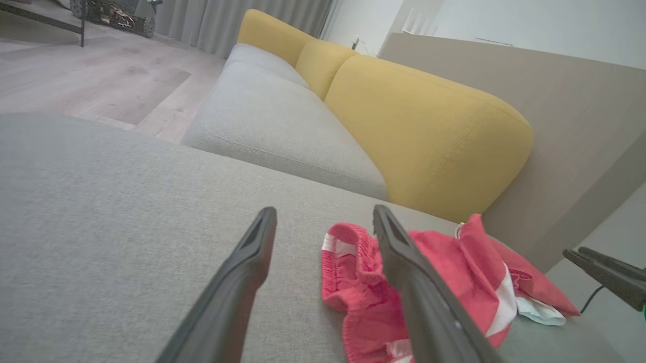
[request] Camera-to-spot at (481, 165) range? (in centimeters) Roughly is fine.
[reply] 67
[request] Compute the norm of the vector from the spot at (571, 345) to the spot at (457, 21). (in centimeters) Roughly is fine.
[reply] 177
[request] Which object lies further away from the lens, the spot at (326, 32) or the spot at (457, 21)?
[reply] spot at (326, 32)
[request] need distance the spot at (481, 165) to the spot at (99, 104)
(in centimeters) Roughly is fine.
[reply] 149
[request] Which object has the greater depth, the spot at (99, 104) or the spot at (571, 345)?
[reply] spot at (99, 104)
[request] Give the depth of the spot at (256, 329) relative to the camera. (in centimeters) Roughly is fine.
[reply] 19
